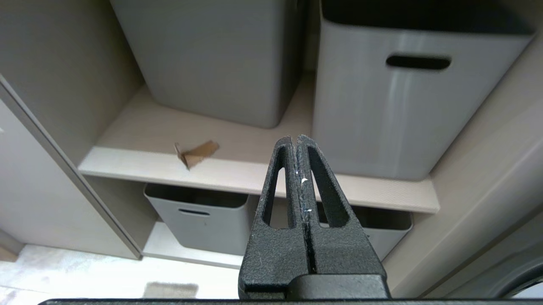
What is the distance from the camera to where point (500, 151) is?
381mm

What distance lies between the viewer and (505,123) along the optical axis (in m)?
0.37

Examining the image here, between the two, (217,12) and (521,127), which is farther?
(217,12)

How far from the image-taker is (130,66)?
695mm

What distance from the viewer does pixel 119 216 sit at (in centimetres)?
69.9

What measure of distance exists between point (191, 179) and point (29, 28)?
1.159 feet

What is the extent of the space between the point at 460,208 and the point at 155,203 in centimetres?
63.3

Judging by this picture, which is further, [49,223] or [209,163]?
[49,223]

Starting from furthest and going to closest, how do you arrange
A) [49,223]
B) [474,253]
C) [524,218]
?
[49,223], [474,253], [524,218]

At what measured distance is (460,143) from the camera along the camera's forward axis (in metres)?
0.46

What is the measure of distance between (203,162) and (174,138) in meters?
0.10

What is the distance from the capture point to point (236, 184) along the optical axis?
535mm

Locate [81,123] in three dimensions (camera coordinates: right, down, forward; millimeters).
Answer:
(-387, -62, 550)

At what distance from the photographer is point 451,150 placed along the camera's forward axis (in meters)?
0.48

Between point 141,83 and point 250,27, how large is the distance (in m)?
0.43

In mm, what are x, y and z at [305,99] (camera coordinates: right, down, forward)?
(87, -144, 722)

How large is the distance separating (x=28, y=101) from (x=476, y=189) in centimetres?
73.3

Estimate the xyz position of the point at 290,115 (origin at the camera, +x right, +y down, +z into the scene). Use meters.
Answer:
(0.044, -0.094, 0.673)

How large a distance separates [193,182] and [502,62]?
51.4 centimetres

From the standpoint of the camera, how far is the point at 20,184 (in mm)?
599

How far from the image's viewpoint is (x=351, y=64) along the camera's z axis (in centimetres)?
36.0

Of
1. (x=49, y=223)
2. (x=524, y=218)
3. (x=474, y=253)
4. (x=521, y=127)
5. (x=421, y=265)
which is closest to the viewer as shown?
(x=521, y=127)

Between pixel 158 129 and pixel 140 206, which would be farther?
pixel 140 206
